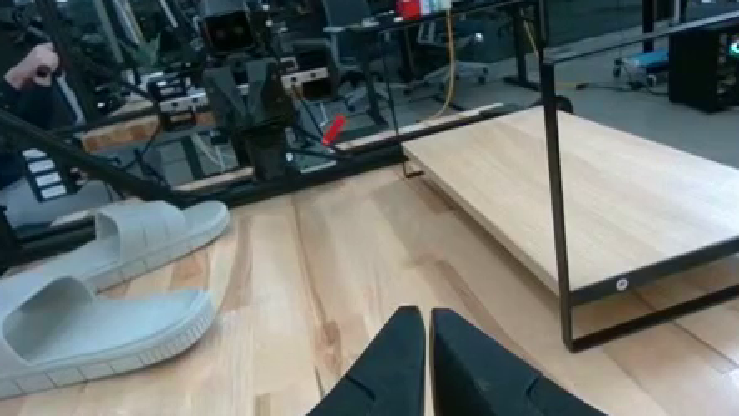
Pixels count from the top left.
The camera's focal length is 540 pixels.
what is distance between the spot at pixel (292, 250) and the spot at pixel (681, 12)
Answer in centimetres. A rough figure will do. 388 cm
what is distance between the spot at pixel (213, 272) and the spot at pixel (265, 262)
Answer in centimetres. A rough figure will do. 6 cm
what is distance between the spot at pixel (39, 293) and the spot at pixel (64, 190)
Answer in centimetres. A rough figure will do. 151 cm
